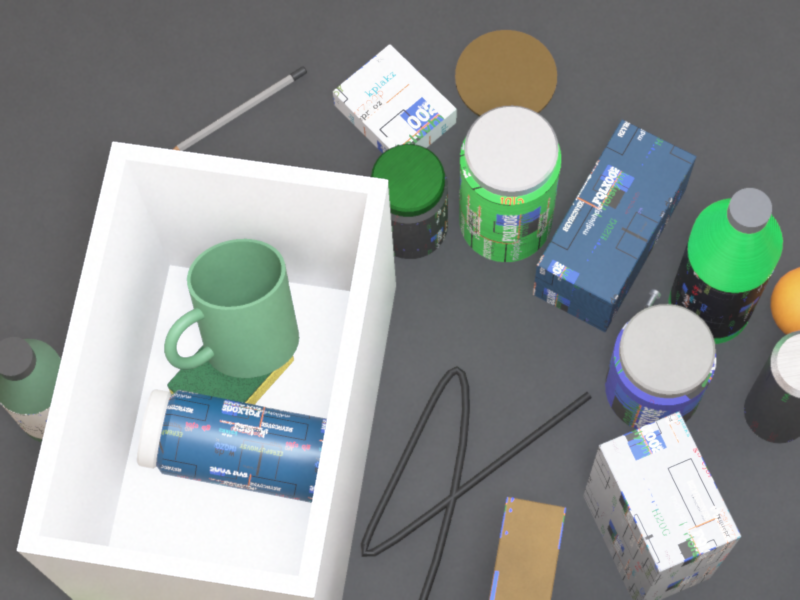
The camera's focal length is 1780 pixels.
By what amount is the pencil at (241, 109) deeper than the bottle at (28, 382)? ~20 centimeters.
Of the point at (211, 187) and the point at (531, 76), which has the smaller depth? The point at (211, 187).
Depth of the box at (613, 225) from the viewer? ~140 centimeters.
Guess how far the point at (519, 73) is from the lens. ~153 centimeters.
